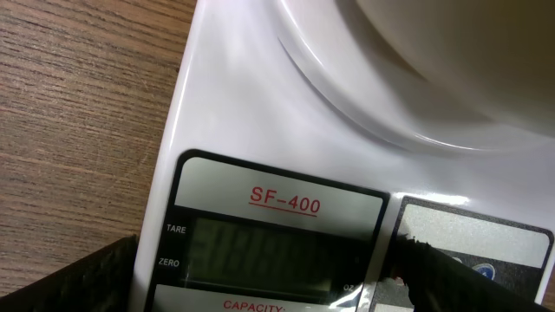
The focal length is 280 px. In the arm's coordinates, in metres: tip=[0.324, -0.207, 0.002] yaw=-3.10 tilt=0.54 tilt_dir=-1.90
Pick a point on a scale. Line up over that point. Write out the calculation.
Scale: at (290, 186)
Going straight down, the gripper lands at: (275, 256)
Gap right in the picture ≈ 0.002 m
Gap up in the picture ≈ 0.025 m
Picture right, in the arm's axes = (cos(yaw), sin(yaw)) = (cos(-3.10), sin(-3.10)) = (-0.999, -0.042)
Picture up, in the arm's axes = (-sin(yaw), cos(yaw)) = (0.042, -0.999)
Move = gap right * picture right + gap up * picture up = 0.002 * (-0.999, -0.042) + 0.025 * (0.042, -0.999) = (-0.001, -0.025) m
New position = tip + move = (0.324, -0.207) + (-0.001, -0.025) = (0.323, -0.232) m
Distance to move = sqrt((-0.001)^2 + (-0.025)^2) = 0.025 m
Lined up before the move (within 0.02 m)? 0.025 >= 0.02, so no
